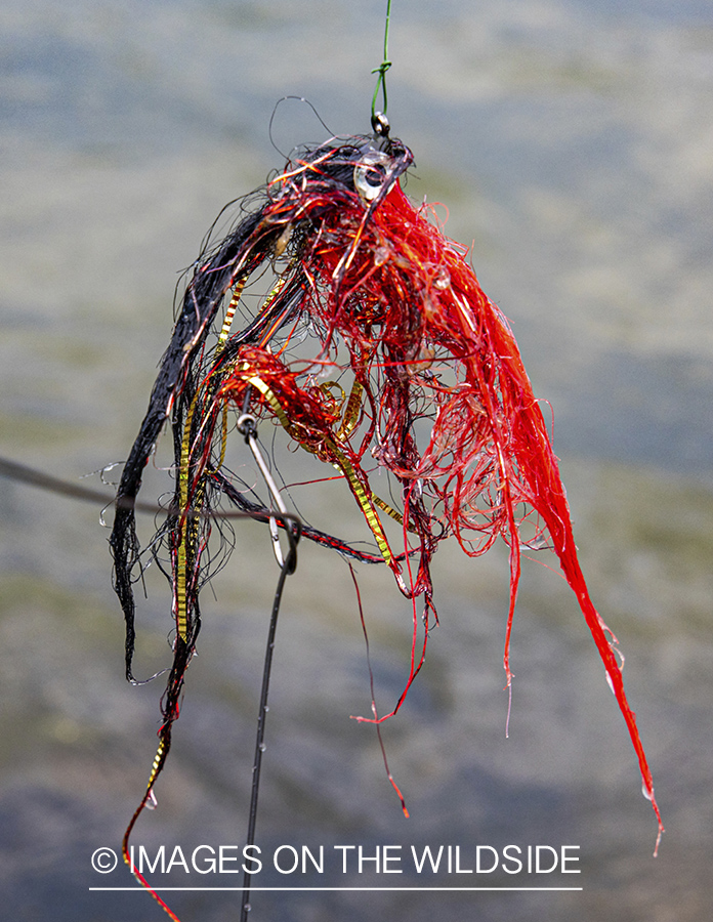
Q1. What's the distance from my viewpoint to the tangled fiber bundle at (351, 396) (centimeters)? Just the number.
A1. 30.3

